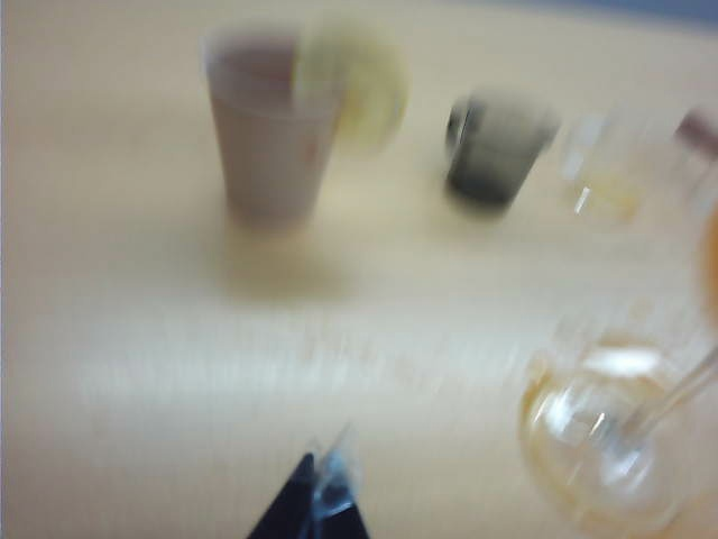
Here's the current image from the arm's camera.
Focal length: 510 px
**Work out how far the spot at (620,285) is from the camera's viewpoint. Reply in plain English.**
Measured from the camera, the spot at (620,285) is 12.8 inches away.

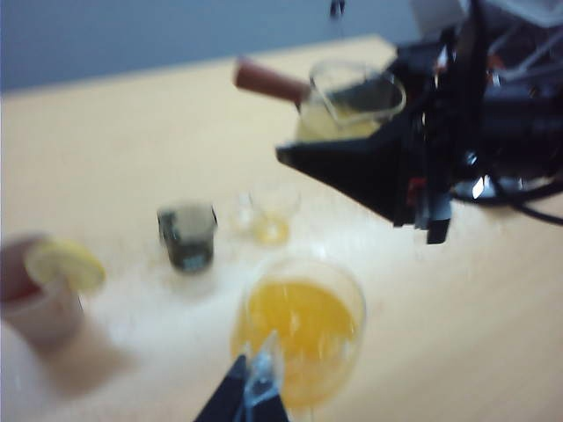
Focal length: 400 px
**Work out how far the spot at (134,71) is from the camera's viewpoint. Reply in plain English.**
Measured from the camera, the spot at (134,71) is 68.8 inches away.

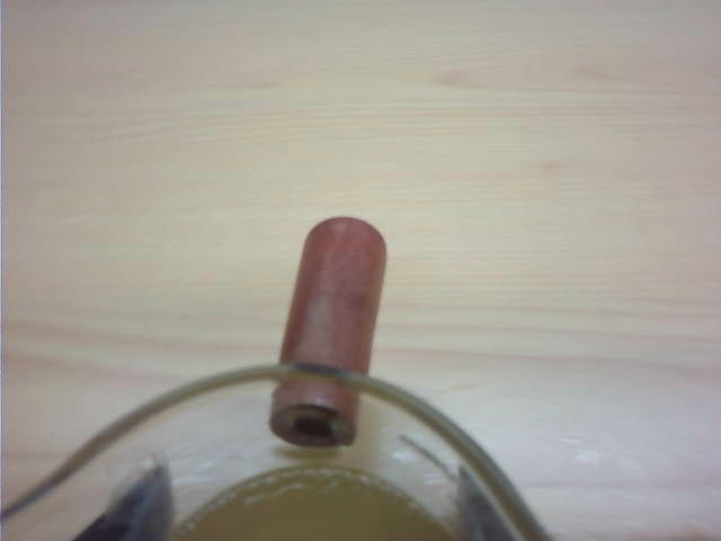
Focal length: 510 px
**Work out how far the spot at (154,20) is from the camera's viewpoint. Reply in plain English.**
Measured from the camera, the spot at (154,20) is 13.5 inches away.

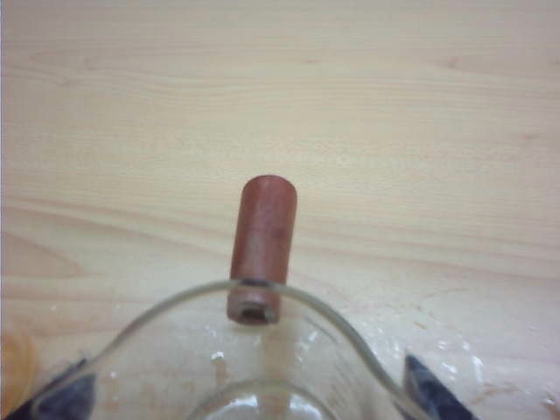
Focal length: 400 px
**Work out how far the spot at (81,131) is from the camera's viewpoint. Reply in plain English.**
Measured from the camera, the spot at (81,131) is 9.2 inches away.

